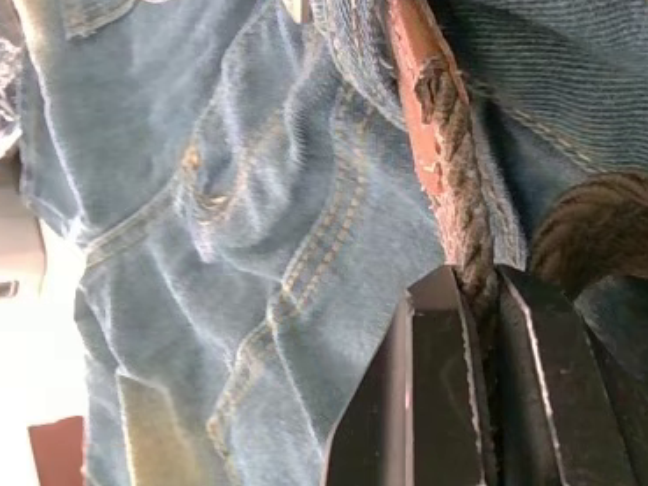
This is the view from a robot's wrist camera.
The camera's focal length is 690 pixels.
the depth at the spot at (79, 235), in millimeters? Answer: Seen from the camera, the spot at (79, 235) lies at a depth of 311 millimeters.
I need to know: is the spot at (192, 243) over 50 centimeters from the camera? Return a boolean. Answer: false
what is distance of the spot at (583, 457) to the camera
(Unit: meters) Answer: Along the camera's viewing axis, the spot at (583, 457) is 0.058 meters out.
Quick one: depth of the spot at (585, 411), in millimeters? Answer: Relative to the camera, the spot at (585, 411) sits at a depth of 62 millimeters.
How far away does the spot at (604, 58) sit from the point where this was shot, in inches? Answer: The spot at (604, 58) has a depth from the camera of 3.7 inches.
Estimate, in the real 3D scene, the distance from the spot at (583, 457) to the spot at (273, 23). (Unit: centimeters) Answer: The segment joining the spot at (583, 457) and the spot at (273, 23) has a length of 15.4 centimeters.
